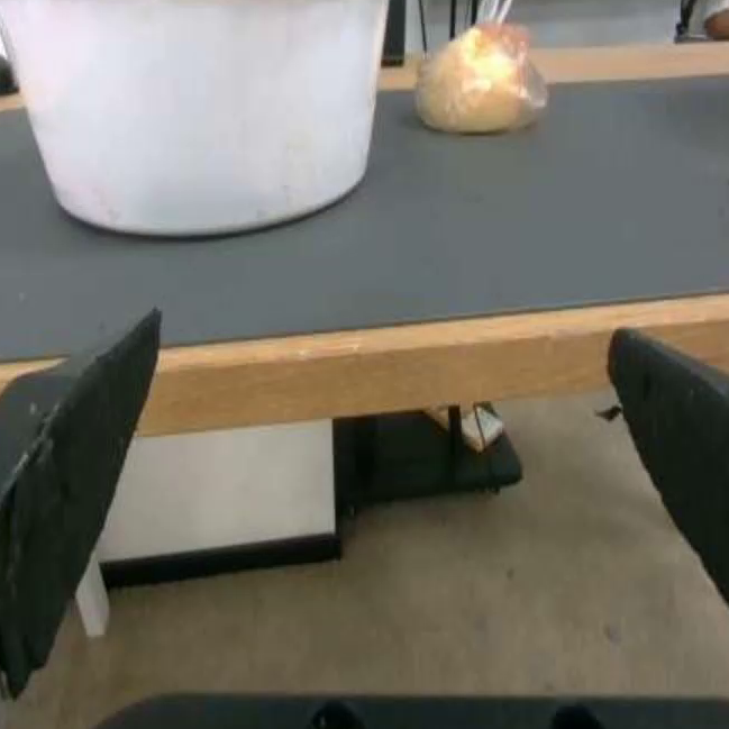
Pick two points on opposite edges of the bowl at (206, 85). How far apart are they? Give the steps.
Actual size: about 18.8 cm
Edges: (19, 85), (376, 85)
Size in pixels = 376 - 19 = 357 px
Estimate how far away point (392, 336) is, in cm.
23.8
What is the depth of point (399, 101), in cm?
53.4
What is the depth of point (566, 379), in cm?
24.8
